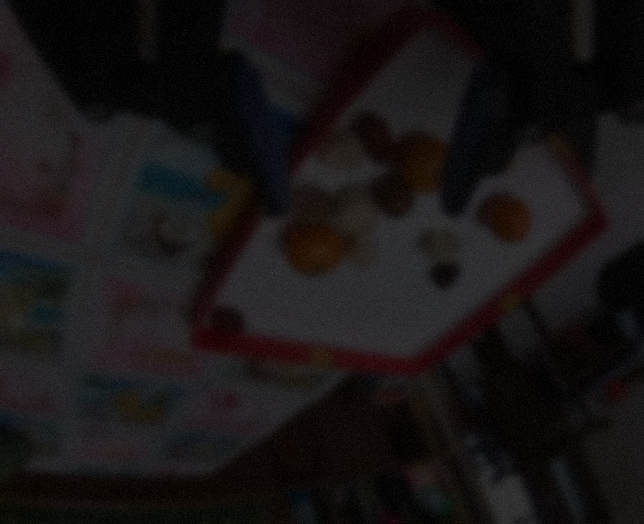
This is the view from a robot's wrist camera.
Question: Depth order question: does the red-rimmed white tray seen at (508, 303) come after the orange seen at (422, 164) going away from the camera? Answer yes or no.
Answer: yes

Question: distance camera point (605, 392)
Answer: about 277.5cm

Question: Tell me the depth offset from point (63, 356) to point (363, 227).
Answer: about -4.8cm

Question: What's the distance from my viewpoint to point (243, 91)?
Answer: about 7.3cm

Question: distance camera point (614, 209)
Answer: about 170.0cm

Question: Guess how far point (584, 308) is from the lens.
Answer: about 291.0cm

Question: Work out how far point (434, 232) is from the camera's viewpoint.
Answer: about 25.8cm

